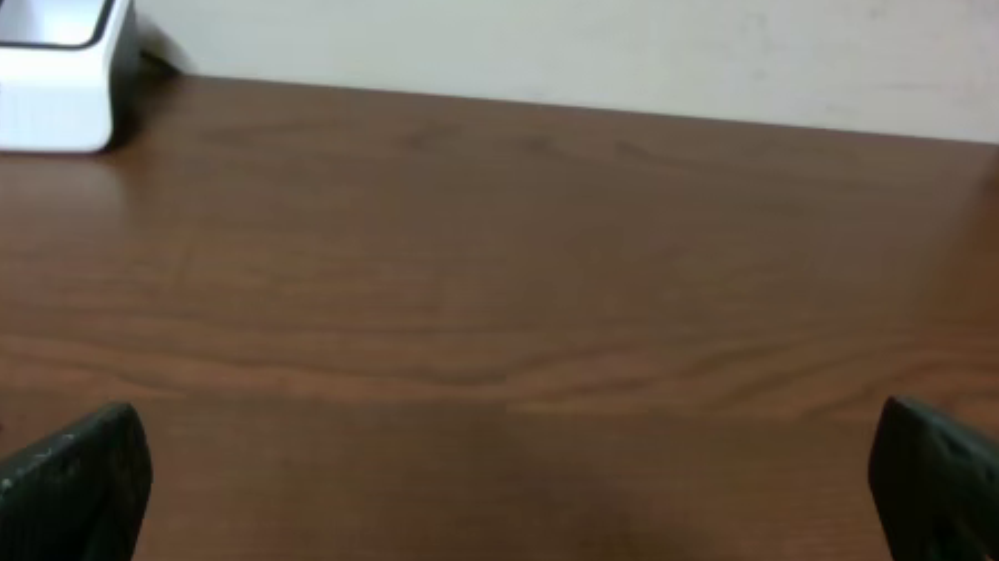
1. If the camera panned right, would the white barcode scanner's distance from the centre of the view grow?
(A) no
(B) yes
B
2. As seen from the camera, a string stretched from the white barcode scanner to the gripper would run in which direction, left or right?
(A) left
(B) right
B
